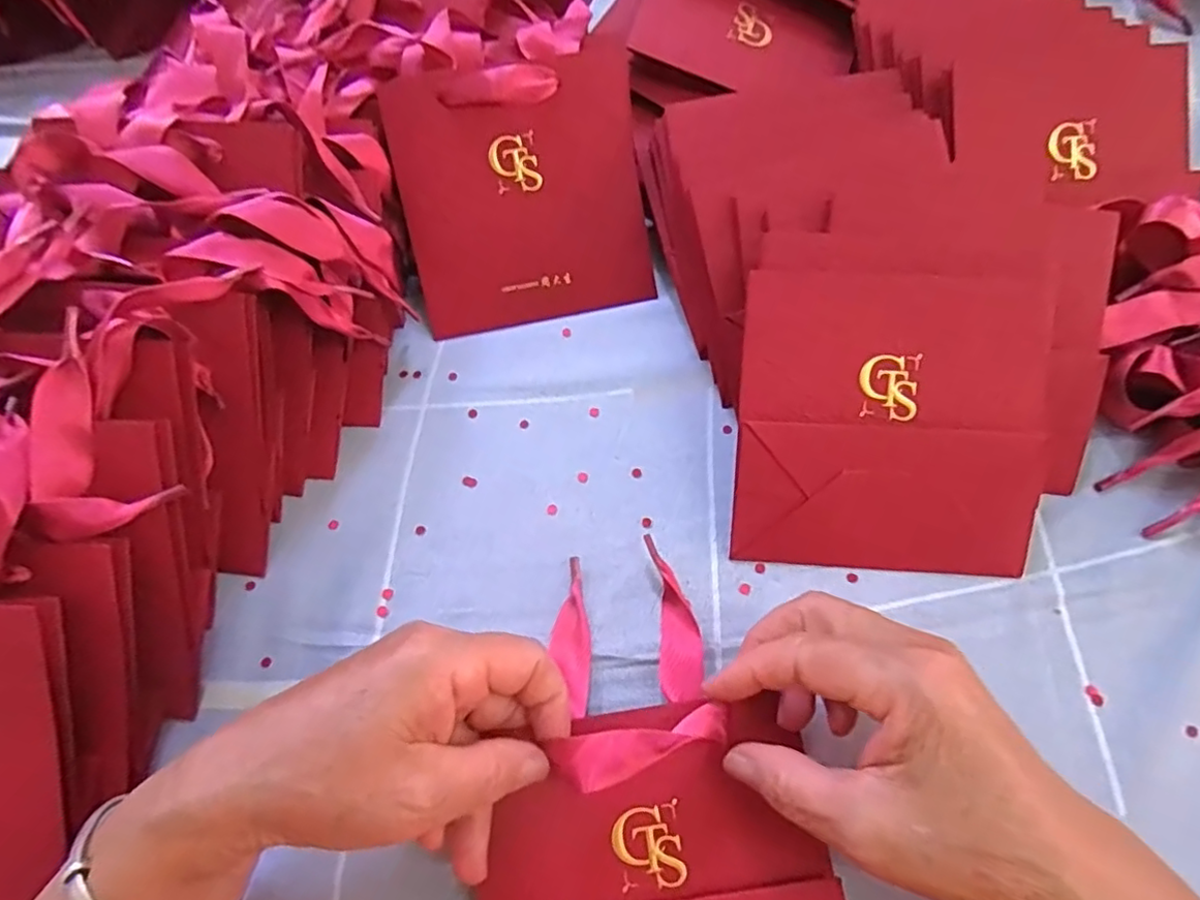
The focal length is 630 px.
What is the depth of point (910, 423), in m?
0.29
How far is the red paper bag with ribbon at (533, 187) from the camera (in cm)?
37.0
